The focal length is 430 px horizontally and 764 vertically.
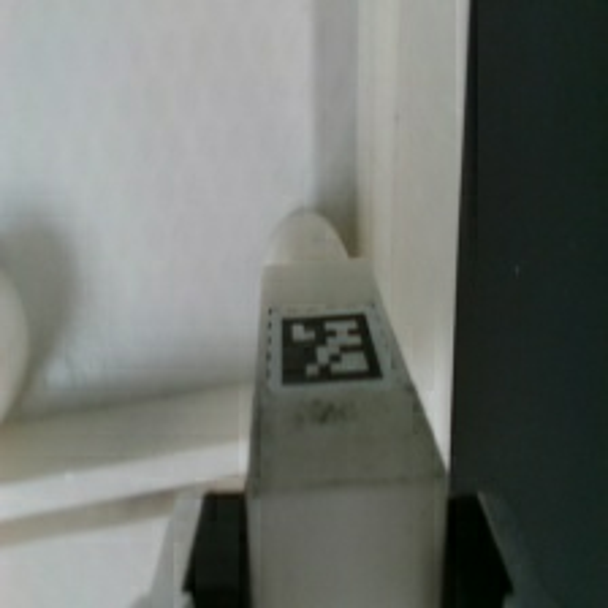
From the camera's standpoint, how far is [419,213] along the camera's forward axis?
0.438 ft

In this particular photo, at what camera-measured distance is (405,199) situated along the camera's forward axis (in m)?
0.13

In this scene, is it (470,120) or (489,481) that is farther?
(489,481)

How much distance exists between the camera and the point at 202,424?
5.90 inches

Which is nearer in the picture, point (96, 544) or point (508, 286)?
point (96, 544)

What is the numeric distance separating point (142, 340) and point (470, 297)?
0.416 ft

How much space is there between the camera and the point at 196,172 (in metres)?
0.15

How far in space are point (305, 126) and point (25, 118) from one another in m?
0.09

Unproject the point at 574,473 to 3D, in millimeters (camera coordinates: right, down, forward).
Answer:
(118, 43, 191)

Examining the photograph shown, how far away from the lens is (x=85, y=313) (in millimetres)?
155

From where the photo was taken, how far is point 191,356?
16.1cm

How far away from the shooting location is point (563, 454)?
18.8 cm

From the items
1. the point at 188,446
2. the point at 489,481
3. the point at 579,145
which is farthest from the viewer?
the point at 489,481

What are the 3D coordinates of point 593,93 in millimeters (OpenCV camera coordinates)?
(108, -44, 163)

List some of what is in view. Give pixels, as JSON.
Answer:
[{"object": "leg", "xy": [332, 354]}]

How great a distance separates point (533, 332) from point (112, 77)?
168 millimetres

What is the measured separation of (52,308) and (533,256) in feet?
0.59

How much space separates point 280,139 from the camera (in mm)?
152
